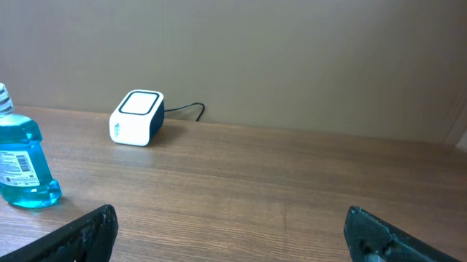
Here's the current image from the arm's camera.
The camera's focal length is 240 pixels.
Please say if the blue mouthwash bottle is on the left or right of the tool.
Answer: left
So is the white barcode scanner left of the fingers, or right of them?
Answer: left
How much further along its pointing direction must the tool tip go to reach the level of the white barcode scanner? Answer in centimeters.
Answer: 38.7 centimeters
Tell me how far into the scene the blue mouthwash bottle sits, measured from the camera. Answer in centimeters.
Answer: 32.0 centimeters
